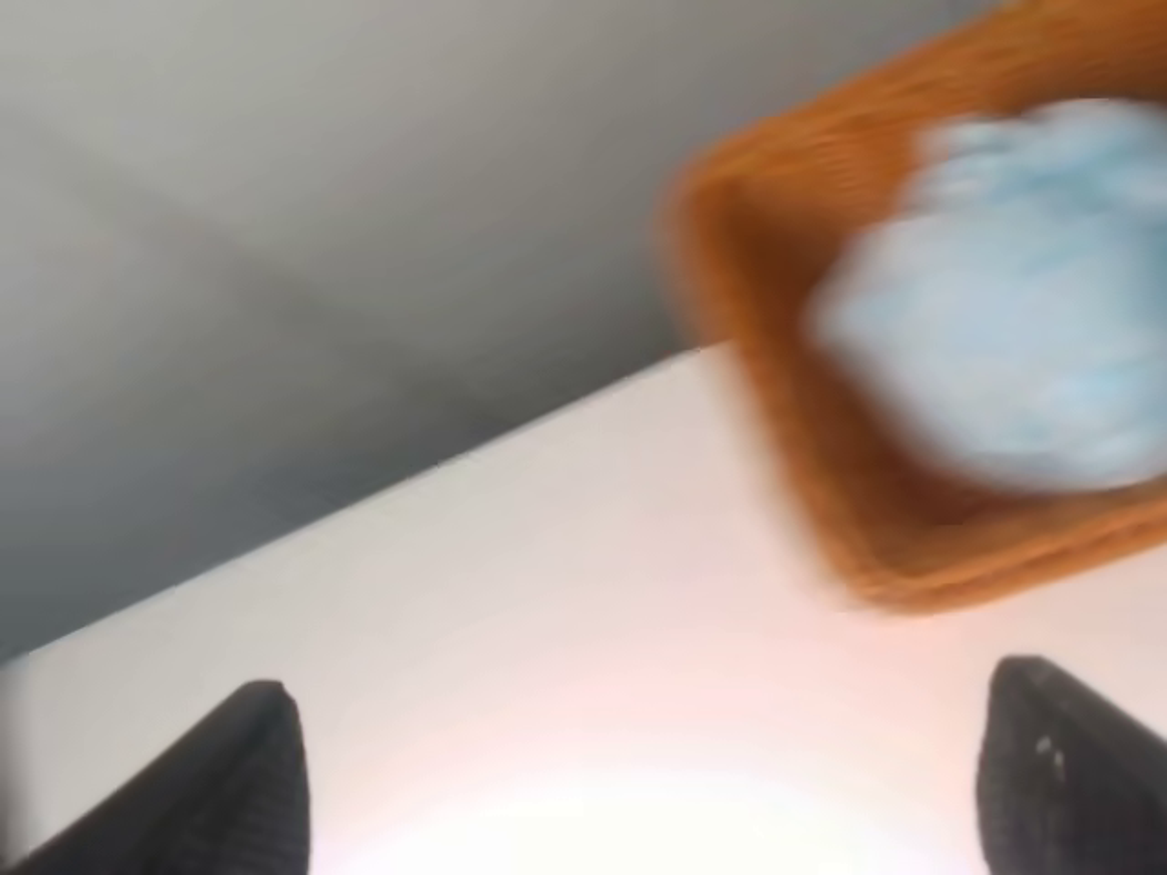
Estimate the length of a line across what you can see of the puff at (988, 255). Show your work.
Actual span ≈ 14.1 cm
Edge pixels: (988, 115), (988, 483)
Span in pixels = 483 − 115 = 368 px
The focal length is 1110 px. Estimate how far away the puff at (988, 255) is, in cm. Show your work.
Distance = focal length × actual span ÷ span in pixels = 1110 × 14.1 ÷ 368 = 42.5 cm
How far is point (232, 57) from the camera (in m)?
0.421
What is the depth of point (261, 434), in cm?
65.2
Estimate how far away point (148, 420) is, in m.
0.604
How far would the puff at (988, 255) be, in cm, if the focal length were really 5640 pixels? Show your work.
Distance = focal length × actual span ÷ span in pixels = 5640 × 14.1 ÷ 368 = 216.1 cm
